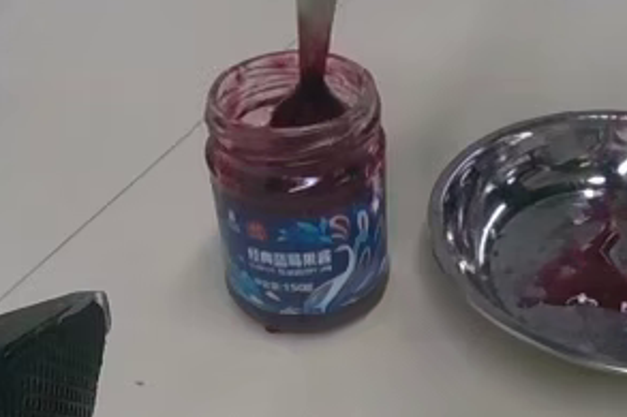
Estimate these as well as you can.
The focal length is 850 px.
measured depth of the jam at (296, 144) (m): 0.234
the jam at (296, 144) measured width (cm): 5.2
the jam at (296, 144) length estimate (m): 0.088
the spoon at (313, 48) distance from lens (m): 0.245
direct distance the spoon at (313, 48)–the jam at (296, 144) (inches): 1.2
